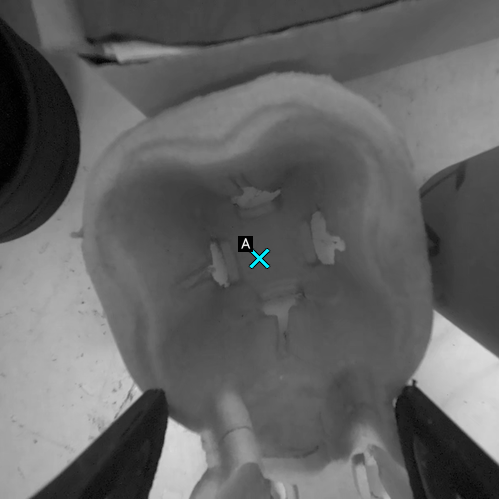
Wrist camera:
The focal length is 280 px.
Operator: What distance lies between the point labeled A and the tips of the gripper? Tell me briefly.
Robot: 5.5 centimetres.
